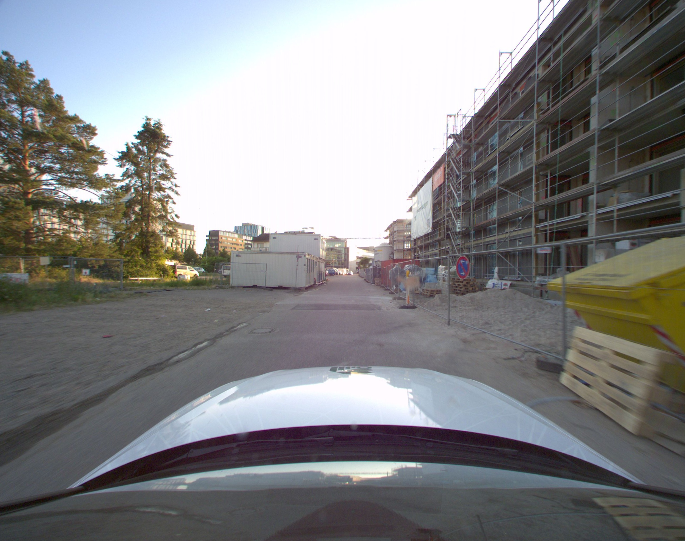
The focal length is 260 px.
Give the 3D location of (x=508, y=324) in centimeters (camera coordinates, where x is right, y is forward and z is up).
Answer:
(444, 706, -152)

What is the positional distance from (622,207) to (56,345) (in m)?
16.8

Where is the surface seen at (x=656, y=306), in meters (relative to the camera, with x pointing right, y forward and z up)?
(3.43, 2.85, -0.41)

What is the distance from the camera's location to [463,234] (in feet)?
71.2

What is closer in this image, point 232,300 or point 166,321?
point 166,321

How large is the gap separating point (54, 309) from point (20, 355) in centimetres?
585

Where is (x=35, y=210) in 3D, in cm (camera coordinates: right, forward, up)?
(-2199, 1809, 405)

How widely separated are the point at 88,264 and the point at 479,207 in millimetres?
33546

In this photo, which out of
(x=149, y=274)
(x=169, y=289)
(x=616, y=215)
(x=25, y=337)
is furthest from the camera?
(x=149, y=274)

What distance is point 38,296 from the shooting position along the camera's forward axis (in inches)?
378

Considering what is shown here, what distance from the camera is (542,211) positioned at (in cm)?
1372

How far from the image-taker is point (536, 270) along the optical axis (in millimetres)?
13715

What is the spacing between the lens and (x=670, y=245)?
3.57 metres

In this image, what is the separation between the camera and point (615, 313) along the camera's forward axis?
10.7 feet

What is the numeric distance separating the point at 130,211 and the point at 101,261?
895 cm

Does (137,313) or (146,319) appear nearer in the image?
(146,319)

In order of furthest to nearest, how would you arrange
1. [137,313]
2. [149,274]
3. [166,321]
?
[149,274] → [137,313] → [166,321]

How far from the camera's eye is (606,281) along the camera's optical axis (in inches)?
131

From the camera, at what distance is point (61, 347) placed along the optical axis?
186 inches

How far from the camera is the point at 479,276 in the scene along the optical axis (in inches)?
771

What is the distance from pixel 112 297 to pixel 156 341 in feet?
29.3

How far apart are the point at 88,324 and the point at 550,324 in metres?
12.1

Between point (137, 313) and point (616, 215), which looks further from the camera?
point (616, 215)
